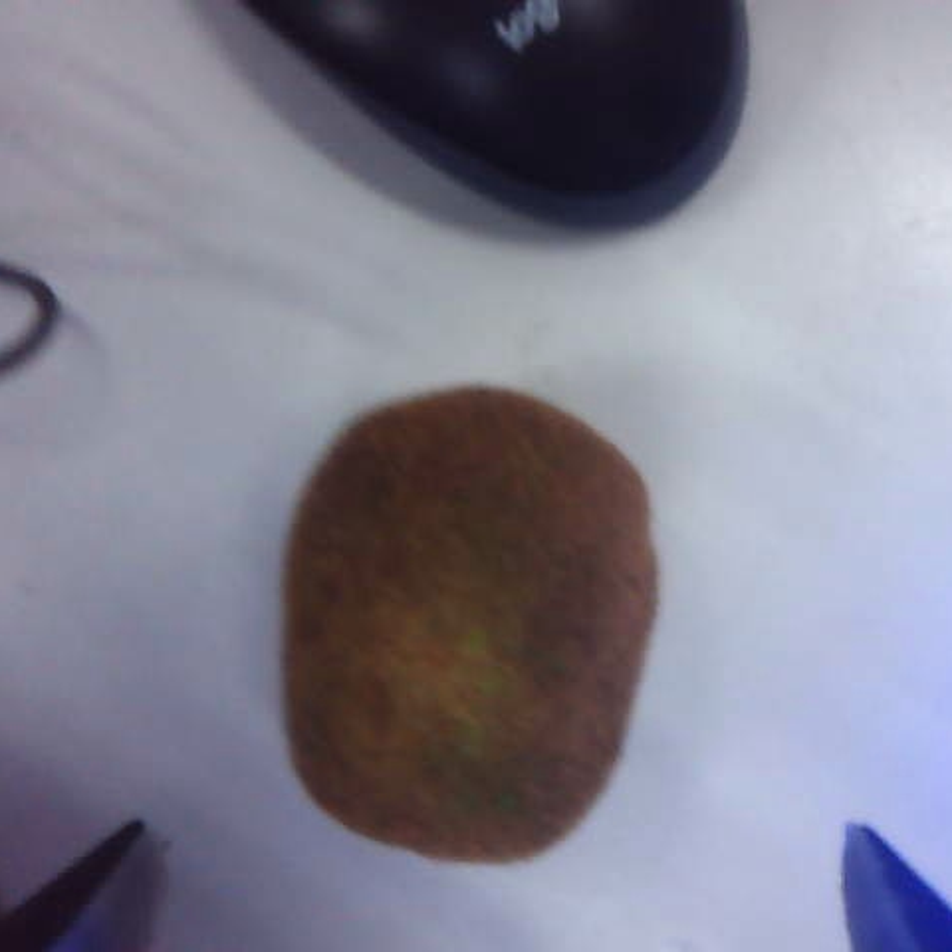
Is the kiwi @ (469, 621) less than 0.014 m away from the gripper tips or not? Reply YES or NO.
NO

